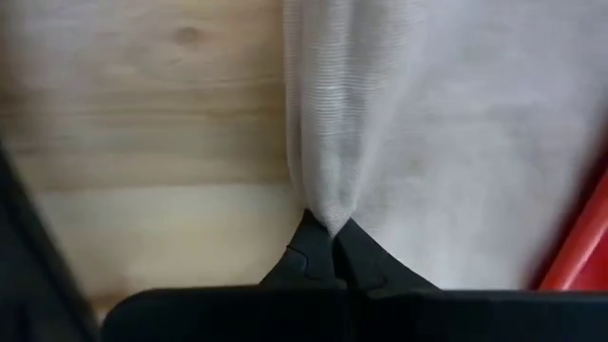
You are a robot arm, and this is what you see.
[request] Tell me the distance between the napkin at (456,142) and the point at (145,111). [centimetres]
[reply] 9.5 cm
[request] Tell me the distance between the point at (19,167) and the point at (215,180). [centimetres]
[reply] 5.4 cm
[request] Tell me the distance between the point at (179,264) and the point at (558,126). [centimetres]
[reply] 14.0 cm
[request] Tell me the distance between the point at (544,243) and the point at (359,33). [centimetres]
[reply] 11.1 cm
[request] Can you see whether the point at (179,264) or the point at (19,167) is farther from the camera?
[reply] the point at (179,264)
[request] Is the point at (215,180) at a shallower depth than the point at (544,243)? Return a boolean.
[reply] true
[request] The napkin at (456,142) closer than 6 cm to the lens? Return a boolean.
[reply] false
